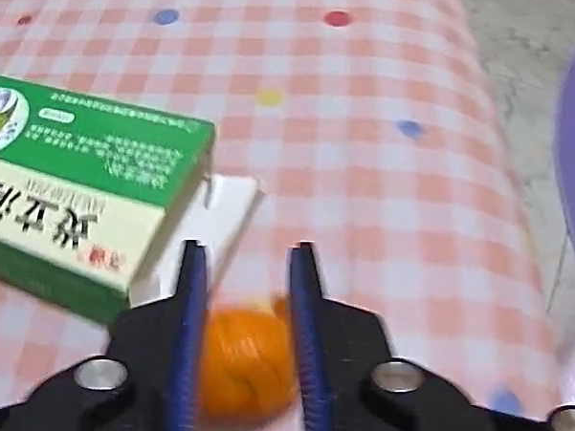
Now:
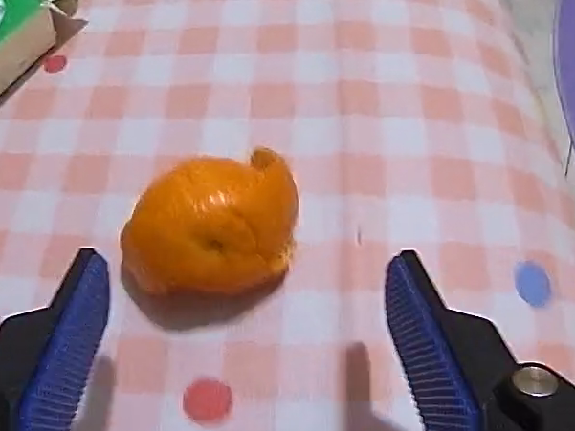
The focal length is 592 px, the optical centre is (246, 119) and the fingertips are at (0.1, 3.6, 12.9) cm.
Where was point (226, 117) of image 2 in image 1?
[250, 259]
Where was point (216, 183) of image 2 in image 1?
[246, 329]
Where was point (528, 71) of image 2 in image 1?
[519, 199]
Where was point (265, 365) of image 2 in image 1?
out of view
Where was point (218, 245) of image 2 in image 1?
[246, 381]
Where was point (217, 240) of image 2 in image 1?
[245, 378]
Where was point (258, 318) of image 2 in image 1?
out of view
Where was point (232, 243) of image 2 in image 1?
[257, 381]
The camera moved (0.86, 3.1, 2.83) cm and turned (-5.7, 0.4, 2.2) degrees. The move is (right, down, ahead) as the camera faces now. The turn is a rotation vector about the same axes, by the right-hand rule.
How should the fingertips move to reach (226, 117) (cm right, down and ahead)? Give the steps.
In image 1: (250, 259)
Lens distortion: small
Without the rotation = (250, 259) rotated by (5.7, -0.4, -2.2) degrees = (250, 198)
Parallax in y = 198 - 117 = 81 px
Pixels from centre = 198 - 119 = 79 px
Depth = (focal length * move down - pixels from centre * move ahead) / parallax = (592 * 3.1 - 79 * 2.83) / 81 = (1835.2 - 223.57) / 81 = 1611.63 / 81 = 19.9 cm
Right of the camera = (x - centre x) * depth / focal length = (226 - 246) * 19.9 / 592 = -0.7 cm
Down from the camera = (y - centre y) * depth / focal length = (117 - 119) * 19.9 / 592 = -0.1 cm
Offset = (right, down, depth) - fingertips = (-0.7, -0.1, 19.9) - (0.1, 3.6, 12.9) = (-0.8, -3.7, 7.0) cm
Between the fingers? no
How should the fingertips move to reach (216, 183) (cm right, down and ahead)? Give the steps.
In image 1: (246, 329)
Lens distortion: too large to triangulate
Estimated depth ~ 14.0 cm
Right of the camera = (x - centre x) * depth / focal length = (216 - 246) * 14.0 / 592 = -0.7 cm
Down from the camera = (y - centre y) * depth / focal length = (183 - 119) * 14.0 / 592 = 1.5 cm
Offset = (right, down, depth) - fingertips = (-0.7, 1.5, 14.0) - (0.1, 3.6, 12.9) = (-0.8, -2.1, 1.1) cm
Between the fingers? no
